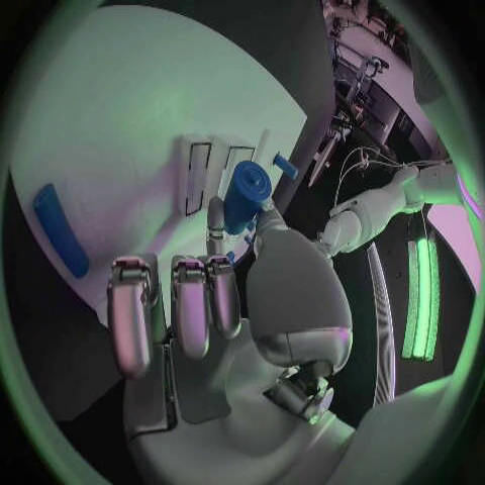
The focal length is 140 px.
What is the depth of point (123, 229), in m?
0.082
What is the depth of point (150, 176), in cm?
8.0
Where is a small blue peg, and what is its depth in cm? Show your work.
Position in the image: (286, 166)
Endpoints: (275, 157), (297, 176)
Size in pixels = sqrt((297 - 275)**2 + (176 - 157)**2) = 29 px
Real size ~ 4.4 cm
Depth = focal length * real size / size in pixels = 140 * 4.4 / 29 = 21.2 cm
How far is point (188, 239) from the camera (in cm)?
16.1
